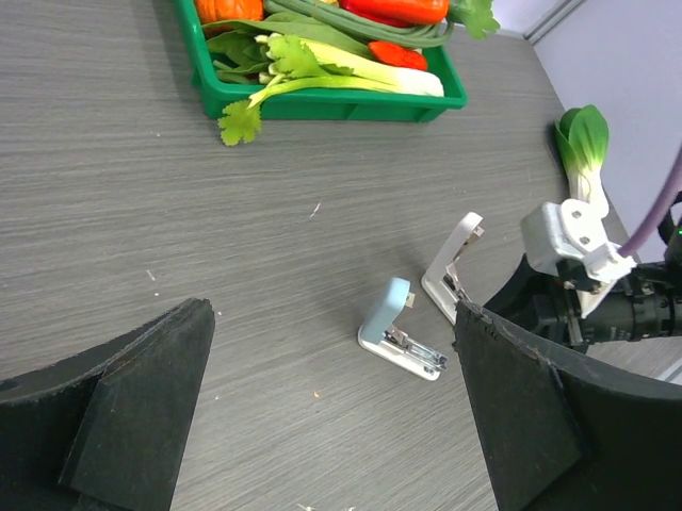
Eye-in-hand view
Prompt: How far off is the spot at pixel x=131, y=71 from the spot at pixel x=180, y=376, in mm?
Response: Somewhere around 407 mm.

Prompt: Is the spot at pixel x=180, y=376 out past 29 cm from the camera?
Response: No

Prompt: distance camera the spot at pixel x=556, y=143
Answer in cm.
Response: 79.6 cm, roughly.

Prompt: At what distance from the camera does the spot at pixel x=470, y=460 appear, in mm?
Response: Somewhere near 451 mm.

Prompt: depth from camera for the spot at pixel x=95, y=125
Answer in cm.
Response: Close to 38.1 cm.

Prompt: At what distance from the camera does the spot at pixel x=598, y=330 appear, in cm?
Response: Somewhere near 30.4 cm.

